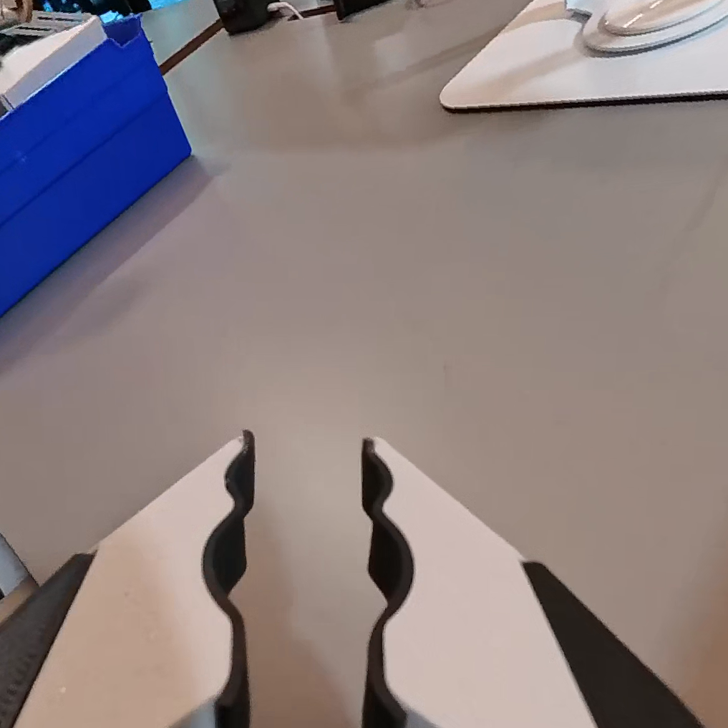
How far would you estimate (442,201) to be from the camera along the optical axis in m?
0.354

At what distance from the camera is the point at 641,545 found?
0.558ft

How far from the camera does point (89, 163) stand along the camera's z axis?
49.6 cm

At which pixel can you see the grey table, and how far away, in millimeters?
(554, 362), 236 millimeters

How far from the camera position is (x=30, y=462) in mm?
306

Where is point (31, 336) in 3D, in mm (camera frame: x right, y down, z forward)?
(-250, -15, 425)

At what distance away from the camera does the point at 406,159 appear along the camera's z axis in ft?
1.335

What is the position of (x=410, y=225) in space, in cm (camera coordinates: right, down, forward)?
(2.3, -6.8, 34.7)

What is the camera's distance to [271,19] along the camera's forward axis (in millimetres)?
807

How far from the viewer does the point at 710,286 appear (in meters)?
0.239

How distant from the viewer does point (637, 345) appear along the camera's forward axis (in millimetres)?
229

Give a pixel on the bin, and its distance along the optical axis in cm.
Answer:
(11, 206), 45.3 cm
